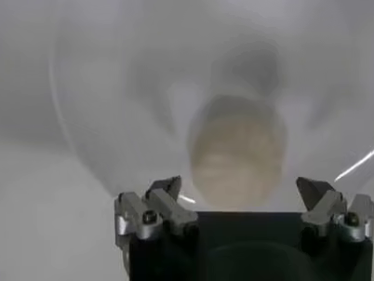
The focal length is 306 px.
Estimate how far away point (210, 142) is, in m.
0.273
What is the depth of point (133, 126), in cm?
27.2
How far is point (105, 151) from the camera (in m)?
0.266
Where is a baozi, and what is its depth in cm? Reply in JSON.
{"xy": [236, 152], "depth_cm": 27.3}
